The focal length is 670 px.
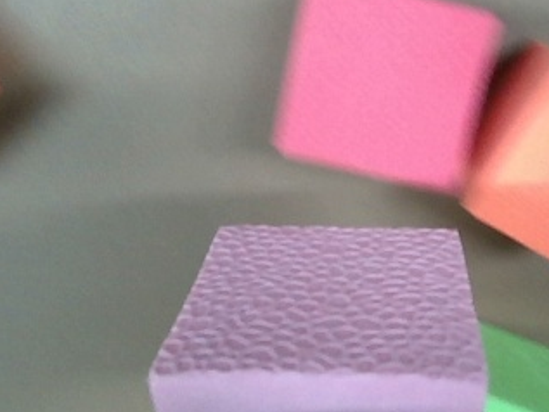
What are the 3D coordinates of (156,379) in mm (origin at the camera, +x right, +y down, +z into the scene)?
(-20, 30, 122)

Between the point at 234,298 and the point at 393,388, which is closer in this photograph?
the point at 393,388

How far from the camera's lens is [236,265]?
0.504 feet

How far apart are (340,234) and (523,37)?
0.141 meters

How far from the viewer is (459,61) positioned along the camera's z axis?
202 millimetres

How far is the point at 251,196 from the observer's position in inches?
11.52

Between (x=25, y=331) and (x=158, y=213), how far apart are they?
0.090 metres

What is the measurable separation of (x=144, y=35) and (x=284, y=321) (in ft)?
0.598

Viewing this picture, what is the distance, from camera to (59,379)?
0.338 m

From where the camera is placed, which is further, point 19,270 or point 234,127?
point 19,270

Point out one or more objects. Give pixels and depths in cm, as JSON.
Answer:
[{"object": "lilac block", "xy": [319, 331], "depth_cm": 12.8}]

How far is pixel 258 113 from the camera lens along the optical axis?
281mm

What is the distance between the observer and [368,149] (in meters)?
0.217

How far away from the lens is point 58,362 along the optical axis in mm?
335

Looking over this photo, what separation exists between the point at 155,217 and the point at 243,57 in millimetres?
81

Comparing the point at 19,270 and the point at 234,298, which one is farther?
the point at 19,270

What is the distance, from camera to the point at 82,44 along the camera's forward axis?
11.23 inches

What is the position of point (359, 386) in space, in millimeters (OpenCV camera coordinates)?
(15, 31, 117)
